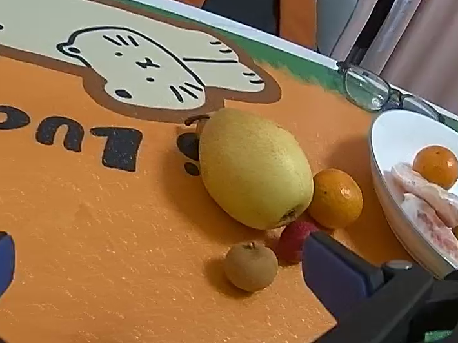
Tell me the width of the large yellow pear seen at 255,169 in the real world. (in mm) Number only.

78

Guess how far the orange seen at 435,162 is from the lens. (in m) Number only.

0.350

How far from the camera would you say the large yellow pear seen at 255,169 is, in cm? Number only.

25.3

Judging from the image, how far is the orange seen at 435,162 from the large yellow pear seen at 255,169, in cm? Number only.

20.0

